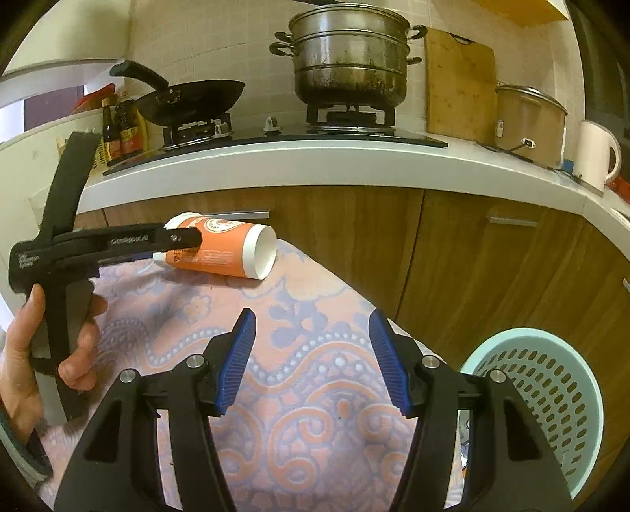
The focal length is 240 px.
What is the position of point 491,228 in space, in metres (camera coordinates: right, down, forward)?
(0.316, -0.050, 0.344)

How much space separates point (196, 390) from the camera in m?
0.062

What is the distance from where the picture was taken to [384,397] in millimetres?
138

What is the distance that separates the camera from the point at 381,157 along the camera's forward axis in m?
0.288

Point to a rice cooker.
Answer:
[527, 122]

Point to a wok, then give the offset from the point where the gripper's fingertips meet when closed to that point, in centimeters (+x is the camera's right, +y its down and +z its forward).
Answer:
(197, 99), offset (-26.6, -39.3, 28.7)

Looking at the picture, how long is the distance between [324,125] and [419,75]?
50.4 centimetres

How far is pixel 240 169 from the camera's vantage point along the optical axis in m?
0.301

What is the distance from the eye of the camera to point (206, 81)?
1.278ft

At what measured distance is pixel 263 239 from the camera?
0.222m

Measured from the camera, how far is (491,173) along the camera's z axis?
280 mm

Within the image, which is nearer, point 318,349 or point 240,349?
point 240,349

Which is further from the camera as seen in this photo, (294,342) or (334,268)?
(334,268)

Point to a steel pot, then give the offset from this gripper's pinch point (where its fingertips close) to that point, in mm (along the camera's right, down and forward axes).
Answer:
(350, 59), offset (74, -444, 246)

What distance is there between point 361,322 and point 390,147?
24.2cm

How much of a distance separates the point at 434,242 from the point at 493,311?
0.302 meters

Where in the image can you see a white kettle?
(594, 154)

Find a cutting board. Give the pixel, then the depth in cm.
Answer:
(456,91), 61.6 cm

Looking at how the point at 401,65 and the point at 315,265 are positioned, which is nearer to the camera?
the point at 315,265

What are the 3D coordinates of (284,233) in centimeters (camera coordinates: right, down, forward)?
(-4.6, -3.6, 37.0)

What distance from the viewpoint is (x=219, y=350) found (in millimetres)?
83

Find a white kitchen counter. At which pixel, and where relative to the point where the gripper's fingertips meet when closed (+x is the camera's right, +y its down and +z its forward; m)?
(315,166), offset (0.000, -0.153, 0.168)

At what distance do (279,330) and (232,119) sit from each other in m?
0.853
